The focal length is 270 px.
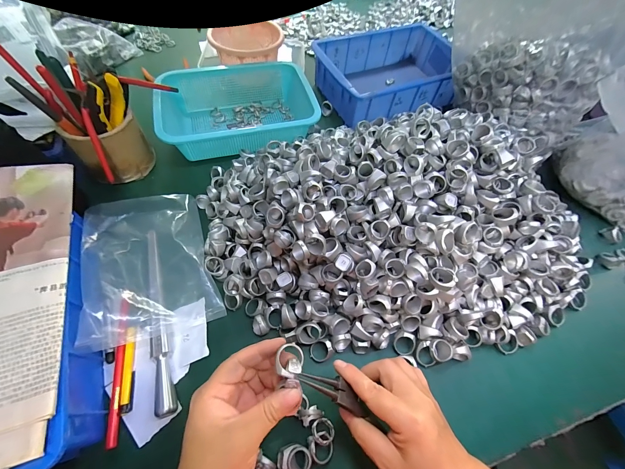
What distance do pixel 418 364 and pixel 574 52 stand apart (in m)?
0.489

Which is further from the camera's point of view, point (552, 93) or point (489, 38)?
point (489, 38)

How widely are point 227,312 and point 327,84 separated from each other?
49.1 centimetres

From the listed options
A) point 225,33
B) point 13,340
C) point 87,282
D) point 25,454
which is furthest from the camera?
point 225,33

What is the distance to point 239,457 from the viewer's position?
19.0cm

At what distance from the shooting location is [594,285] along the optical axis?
38.3 centimetres

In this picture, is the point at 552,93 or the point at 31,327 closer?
the point at 31,327

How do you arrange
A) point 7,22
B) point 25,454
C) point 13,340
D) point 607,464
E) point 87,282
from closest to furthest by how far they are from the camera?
point 25,454 → point 13,340 → point 87,282 → point 7,22 → point 607,464

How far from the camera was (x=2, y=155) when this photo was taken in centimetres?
30.6

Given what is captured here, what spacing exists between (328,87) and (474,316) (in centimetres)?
50.3

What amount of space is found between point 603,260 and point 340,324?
412 millimetres

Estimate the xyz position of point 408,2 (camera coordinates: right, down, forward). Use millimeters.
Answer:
(290, -701, 826)

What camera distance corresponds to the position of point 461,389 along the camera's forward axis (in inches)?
12.87

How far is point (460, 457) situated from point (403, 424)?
0.058m

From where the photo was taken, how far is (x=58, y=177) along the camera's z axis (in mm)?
300

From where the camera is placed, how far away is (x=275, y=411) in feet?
0.701

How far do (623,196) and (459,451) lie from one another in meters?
0.469

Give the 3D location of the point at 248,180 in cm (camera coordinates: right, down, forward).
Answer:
(-9.5, -8.0, 40.3)

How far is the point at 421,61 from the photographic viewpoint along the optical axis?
65.9cm

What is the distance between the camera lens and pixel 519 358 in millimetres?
340

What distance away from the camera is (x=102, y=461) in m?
0.272

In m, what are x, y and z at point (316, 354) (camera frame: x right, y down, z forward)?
(0.005, 0.146, 0.331)
